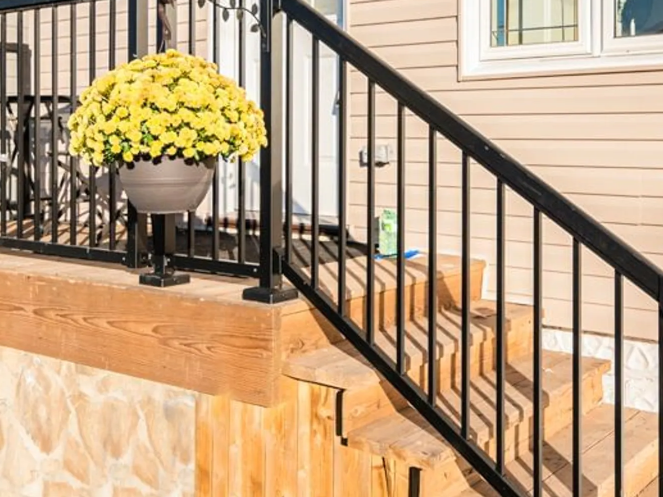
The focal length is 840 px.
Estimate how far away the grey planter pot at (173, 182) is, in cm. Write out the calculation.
Endpoints: (118, 173), (215, 173)
Physical size ≈ 30.1 cm
Size in the image = 215 - 118 = 97 px
Depth = focal length × physical size / size in the image = 840 × 30.1 / 97 = 260.7 cm
